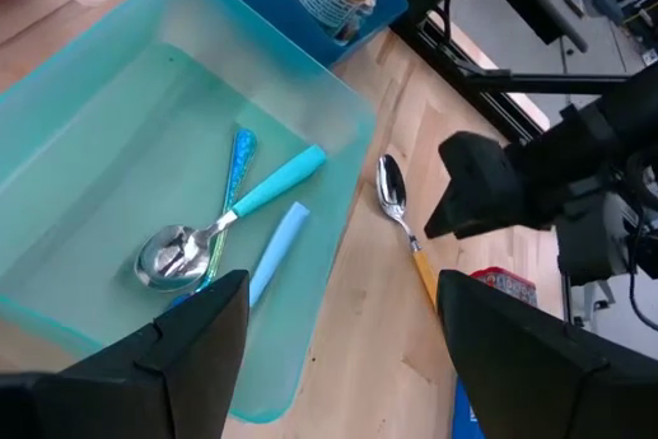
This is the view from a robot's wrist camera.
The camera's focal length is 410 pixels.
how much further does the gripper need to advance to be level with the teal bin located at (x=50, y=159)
147 mm
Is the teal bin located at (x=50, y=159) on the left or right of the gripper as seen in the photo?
left
